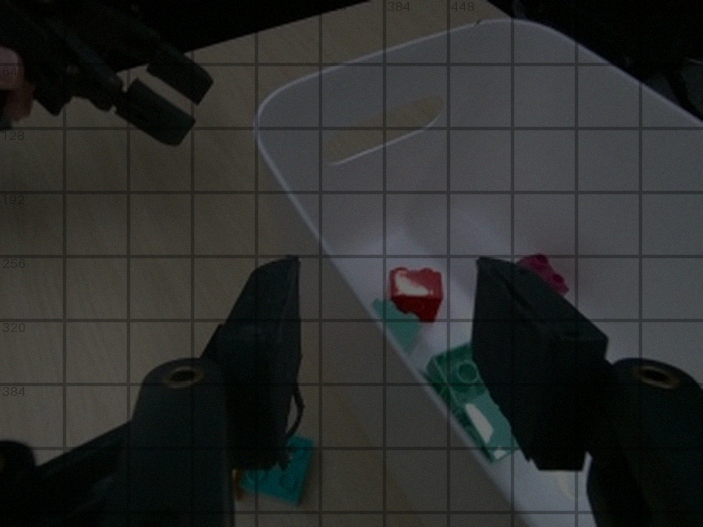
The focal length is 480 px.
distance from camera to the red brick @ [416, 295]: 11.3 inches.
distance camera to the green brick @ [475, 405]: 10.3 inches.
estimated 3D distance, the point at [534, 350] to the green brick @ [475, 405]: 7.9 inches.
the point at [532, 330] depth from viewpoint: 3.0 inches.
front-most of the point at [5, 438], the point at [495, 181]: The point at [5, 438].
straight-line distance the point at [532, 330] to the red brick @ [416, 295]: 8.4 inches.
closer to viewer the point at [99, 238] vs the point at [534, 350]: The point at [534, 350].
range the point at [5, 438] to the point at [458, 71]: 13.0 inches.
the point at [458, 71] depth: 10.8 inches.
